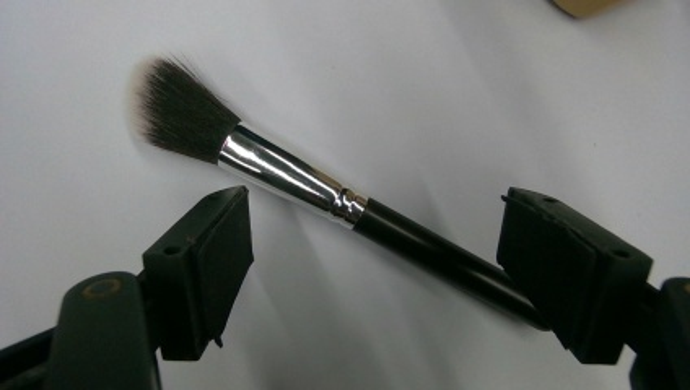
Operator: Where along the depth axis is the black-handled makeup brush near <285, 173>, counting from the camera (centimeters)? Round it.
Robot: Around 11 centimeters.
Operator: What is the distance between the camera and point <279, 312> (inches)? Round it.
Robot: Around 4 inches.
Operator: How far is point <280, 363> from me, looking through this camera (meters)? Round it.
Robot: Around 0.11 meters.
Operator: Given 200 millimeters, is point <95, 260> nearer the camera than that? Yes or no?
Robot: Yes.
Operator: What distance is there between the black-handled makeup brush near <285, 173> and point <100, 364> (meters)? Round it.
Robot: Around 0.07 meters.
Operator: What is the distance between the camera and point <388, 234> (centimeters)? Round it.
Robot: Around 11 centimeters.
